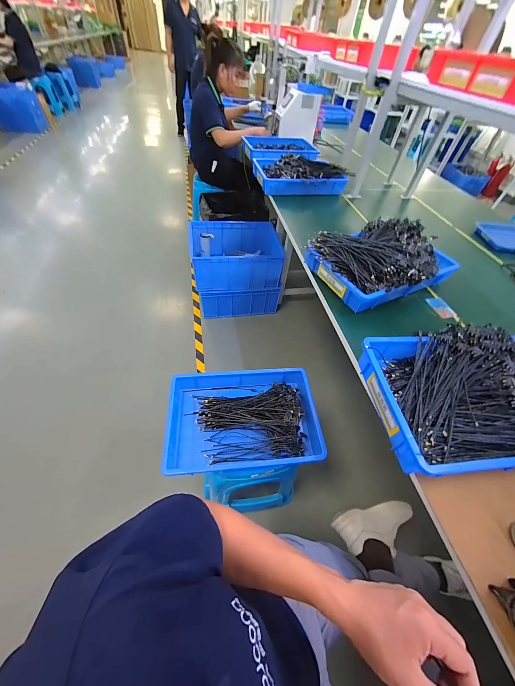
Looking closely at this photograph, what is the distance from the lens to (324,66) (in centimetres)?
162.2

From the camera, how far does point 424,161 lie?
4.127 ft

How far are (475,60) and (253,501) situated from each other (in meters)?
1.576

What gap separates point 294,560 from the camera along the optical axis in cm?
31.2

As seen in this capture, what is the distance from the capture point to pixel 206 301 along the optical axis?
164.8 centimetres

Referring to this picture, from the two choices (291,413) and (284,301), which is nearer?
(291,413)

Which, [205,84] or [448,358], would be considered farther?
[205,84]

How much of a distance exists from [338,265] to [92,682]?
2.704ft

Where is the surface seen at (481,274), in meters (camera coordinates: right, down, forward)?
(0.937, -0.286, 1.041)

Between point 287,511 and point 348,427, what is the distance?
19.50 inches

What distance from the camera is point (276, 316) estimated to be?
183.2 centimetres

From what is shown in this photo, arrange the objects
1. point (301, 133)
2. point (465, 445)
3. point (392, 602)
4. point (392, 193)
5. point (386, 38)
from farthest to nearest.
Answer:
point (301, 133)
point (392, 193)
point (386, 38)
point (465, 445)
point (392, 602)

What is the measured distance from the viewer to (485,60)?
2.272 ft

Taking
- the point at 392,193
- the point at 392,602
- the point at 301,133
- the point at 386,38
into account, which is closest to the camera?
the point at 392,602

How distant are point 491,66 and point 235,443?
1272 millimetres

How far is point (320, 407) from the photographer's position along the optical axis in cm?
129.6

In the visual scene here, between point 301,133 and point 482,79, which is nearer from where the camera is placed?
point 482,79

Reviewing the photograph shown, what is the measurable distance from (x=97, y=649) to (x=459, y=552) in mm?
511

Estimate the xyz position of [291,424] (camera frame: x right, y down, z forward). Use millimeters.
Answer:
(102, 240, 736)

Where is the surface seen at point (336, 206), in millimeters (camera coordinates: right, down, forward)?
(447, -776, 1416)

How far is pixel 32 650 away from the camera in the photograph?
0.492 feet

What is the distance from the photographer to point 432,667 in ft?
0.863

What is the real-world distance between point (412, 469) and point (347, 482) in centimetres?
84.0
